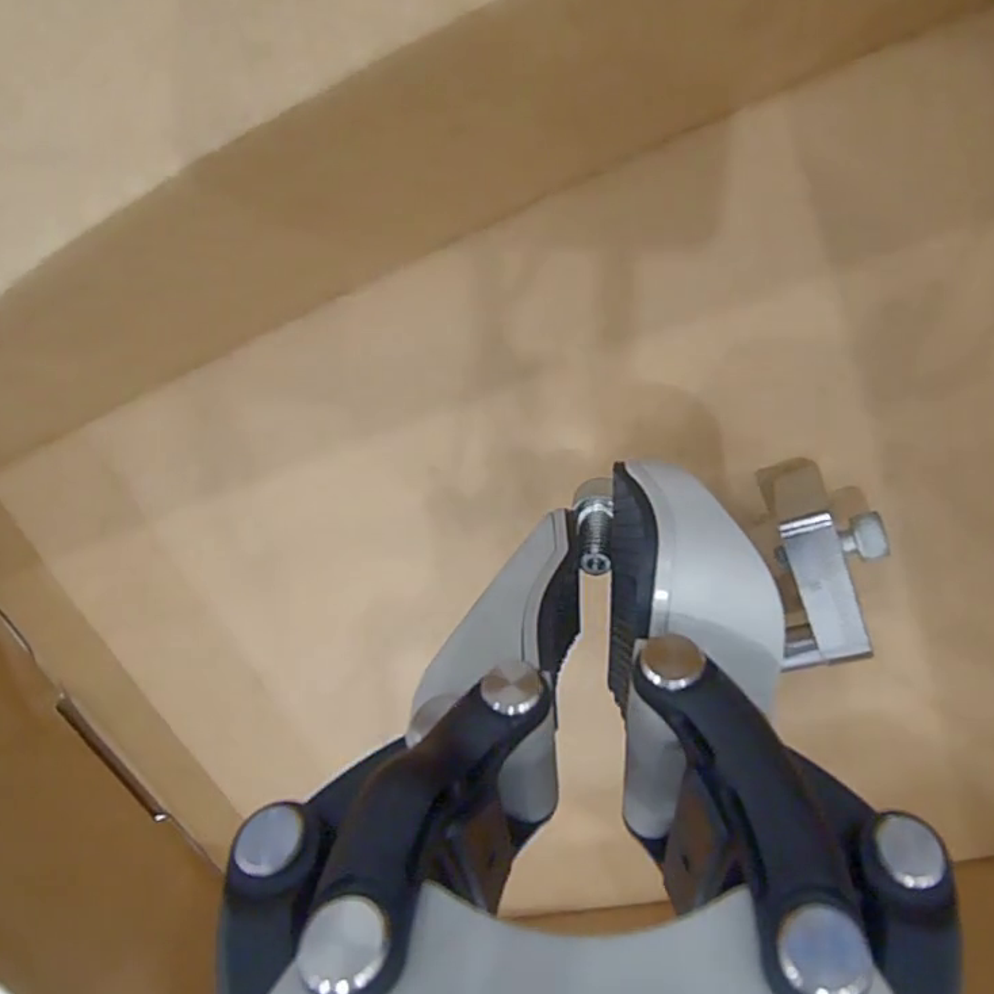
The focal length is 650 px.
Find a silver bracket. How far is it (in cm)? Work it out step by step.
Pixel: (805, 541)
Edges: (800, 460), (848, 660)
Size in pixels = √((848 − 800)² + (660 − 460)²) = 206 px
Actual size ≈ 4.1 cm
Distance from the camera = focal length × actual size / size in pixels = 650 × 4.1 / 206 = 12.9 cm
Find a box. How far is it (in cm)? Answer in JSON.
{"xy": [299, 209], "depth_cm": 8.7}
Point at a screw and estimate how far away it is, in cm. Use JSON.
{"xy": [593, 501], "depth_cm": 12.8}
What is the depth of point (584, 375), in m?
0.137
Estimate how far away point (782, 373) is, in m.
0.131
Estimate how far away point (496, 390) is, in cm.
14.1
